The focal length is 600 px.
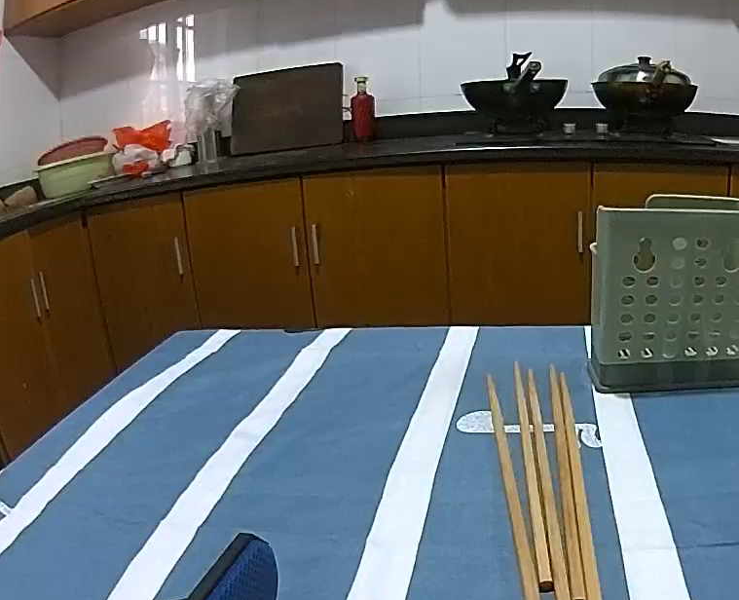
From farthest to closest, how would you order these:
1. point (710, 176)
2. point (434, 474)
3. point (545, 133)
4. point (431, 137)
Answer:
point (431, 137) → point (545, 133) → point (710, 176) → point (434, 474)

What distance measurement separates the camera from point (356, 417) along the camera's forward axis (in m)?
0.446

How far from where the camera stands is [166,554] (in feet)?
1.008

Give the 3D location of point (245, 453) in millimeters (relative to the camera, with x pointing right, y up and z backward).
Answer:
(-91, -104, -410)

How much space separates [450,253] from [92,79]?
1816mm

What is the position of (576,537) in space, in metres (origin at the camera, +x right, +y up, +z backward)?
(0.101, -0.120, -0.273)

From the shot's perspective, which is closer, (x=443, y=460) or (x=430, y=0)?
(x=443, y=460)

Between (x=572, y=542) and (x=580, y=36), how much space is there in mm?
1996

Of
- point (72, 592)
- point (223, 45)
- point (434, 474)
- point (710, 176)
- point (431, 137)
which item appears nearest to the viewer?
point (72, 592)

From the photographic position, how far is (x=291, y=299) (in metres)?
1.717

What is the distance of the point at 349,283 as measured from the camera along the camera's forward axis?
1672 millimetres

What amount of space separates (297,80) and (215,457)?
1.898m

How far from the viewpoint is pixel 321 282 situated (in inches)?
66.38

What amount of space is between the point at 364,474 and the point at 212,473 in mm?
107

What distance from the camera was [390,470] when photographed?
0.368 m

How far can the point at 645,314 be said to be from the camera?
0.410 m

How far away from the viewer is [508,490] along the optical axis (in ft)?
1.064

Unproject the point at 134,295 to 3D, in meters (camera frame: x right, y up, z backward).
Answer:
(-0.757, 0.029, -1.823)

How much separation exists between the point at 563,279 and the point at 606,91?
0.611m

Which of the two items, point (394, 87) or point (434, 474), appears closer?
point (434, 474)

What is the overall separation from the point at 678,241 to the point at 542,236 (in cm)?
116.9

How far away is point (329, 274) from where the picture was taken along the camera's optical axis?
1.673 meters
